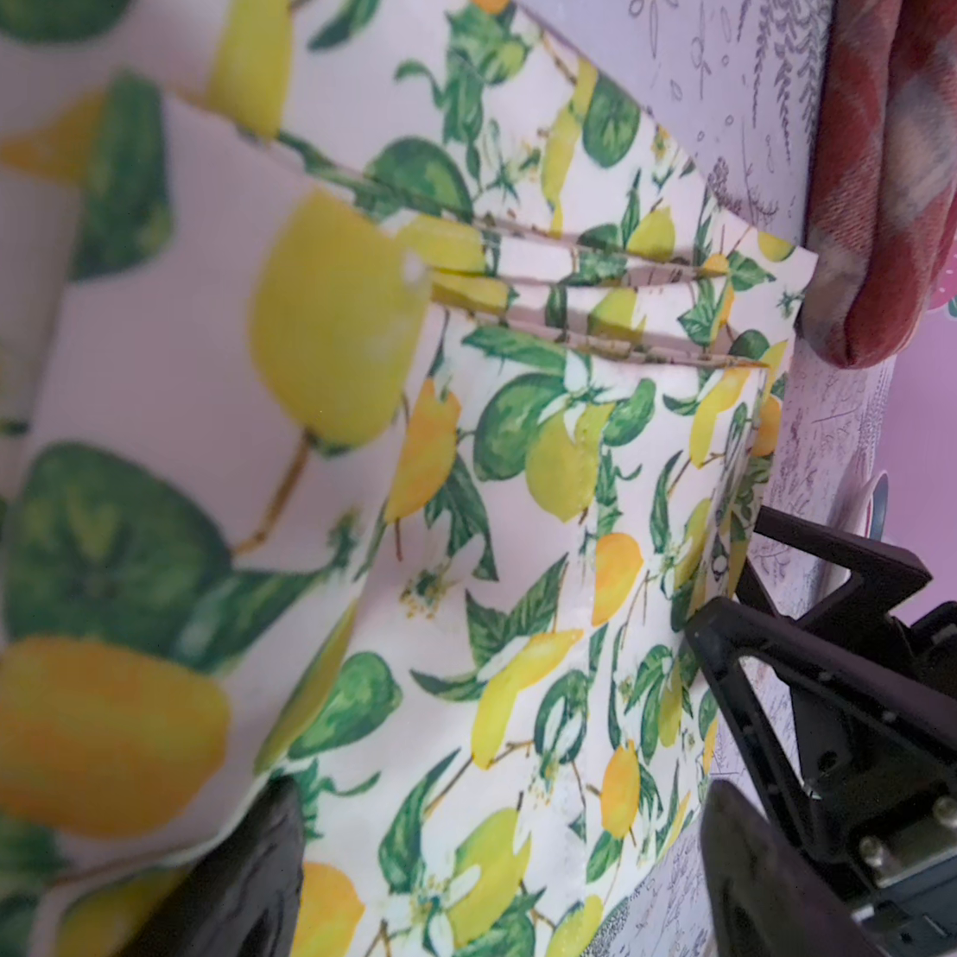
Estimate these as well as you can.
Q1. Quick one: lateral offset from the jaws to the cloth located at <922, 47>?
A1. Right: 18 centimeters

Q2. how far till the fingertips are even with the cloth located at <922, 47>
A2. 23 centimeters

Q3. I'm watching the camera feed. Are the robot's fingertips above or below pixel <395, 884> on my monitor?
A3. Above

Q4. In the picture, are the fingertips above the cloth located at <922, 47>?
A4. No

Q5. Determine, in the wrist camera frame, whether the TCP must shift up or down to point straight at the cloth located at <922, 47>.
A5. Up

